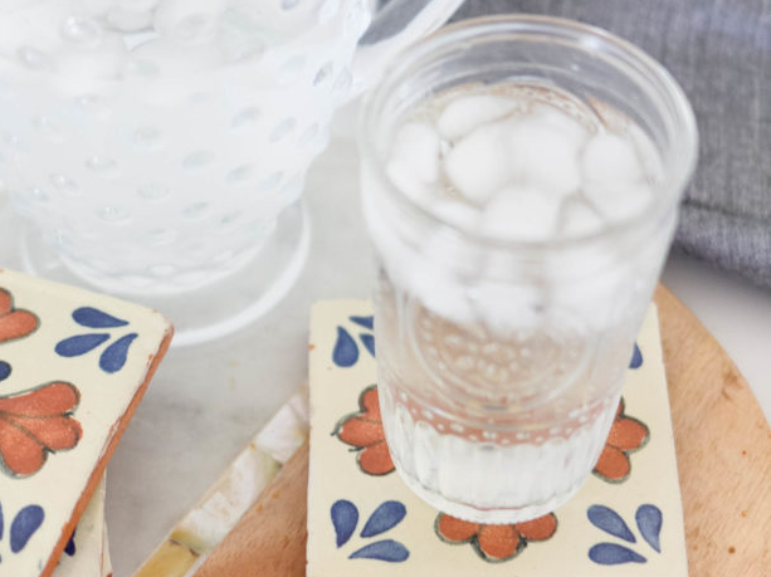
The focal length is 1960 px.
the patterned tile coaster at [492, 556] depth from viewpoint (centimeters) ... 54.1
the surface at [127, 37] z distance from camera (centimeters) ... 51.4
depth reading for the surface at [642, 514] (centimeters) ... 54.9
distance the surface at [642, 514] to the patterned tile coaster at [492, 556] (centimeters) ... 4.5
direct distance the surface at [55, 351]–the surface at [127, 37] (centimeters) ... 10.0
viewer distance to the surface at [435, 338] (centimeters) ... 50.2
